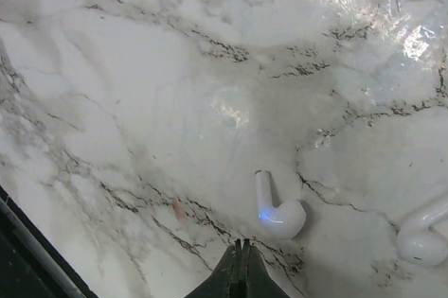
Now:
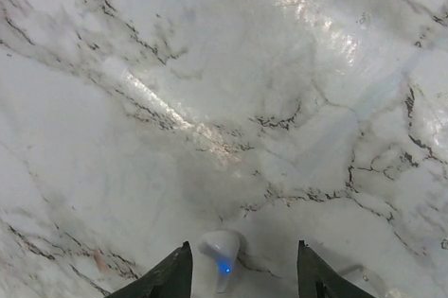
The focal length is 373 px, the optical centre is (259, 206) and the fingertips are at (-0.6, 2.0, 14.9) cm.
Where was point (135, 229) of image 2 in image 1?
[211, 172]
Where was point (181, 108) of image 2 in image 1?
[253, 36]
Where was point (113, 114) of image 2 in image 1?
[189, 56]
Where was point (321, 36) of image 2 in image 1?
out of view
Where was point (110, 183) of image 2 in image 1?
[187, 126]
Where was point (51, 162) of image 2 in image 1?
[136, 113]
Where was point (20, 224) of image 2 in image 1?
[109, 179]
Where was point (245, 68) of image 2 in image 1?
out of view
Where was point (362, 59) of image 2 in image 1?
out of view
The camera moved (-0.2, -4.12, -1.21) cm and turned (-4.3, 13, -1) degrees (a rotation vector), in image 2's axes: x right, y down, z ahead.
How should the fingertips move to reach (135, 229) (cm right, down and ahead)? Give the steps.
In image 1: (211, 172)
Lens distortion: small
Without the rotation = (211, 172) rotated by (4.3, -13, 1) degrees = (121, 139)
Disparity in y = 139 − 229 = -90 px
Pixels from centre = 139 − 206 = -67 px
Depth = (focal length × move down − pixels from centre × move ahead) ÷ disparity = (373 × (-4.12) − (-67) × (-1.21)) ÷ (-90) = (-1536.76 − 81.07) ÷ (-90) = -1617.83 ÷ (-90) = 18.0 cm
Right of the camera = (x − centre x) × depth ÷ focal length = (135 − 259) × 18.0 ÷ 373 = -6.0 cm
Down from the camera = (y − centre y) × depth ÷ focal length = (229 − 206) × 18.0 ÷ 373 = 1.1 cm
Offset = (right, down, depth) − fingertips = (-6.0, 1.1, 18.0) − (-0.6, 2.0, 14.9) = (-5.4, -0.9, 3.1) cm
Between the fingers? no
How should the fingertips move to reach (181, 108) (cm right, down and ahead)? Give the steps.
In image 1: (253, 36)
Lens distortion: small
Without the rotation = (253, 36) rotated by (4.3, -13, 1) degrees = (168, -6)
Disparity in y = -6 − 108 = -114 px
Pixels from centre = -6 − 206 = -212 px
Depth = (focal length × move down − pixels from centre × move ahead) ÷ disparity = (373 × (-4.12) − (-212) × (-1.21)) ÷ (-114) = (-1536.76 − 256.52) ÷ (-114) = -1793.28 ÷ (-114) = 15.7 cm
Right of the camera = (x − centre x) × depth ÷ focal length = (181 − 259) × 15.7 ÷ 373 = -3.3 cm
Down from the camera = (y − centre y) × depth ÷ focal length = (108 − 206) × 15.7 ÷ 373 = -4.1 cm
Offset = (right, down, depth) − fingertips = (-3.3, -4.1, 15.7) − (-0.6, 2.0, 14.9) = (-2.7, -6.1, 0.8) cm
Between the fingers? no
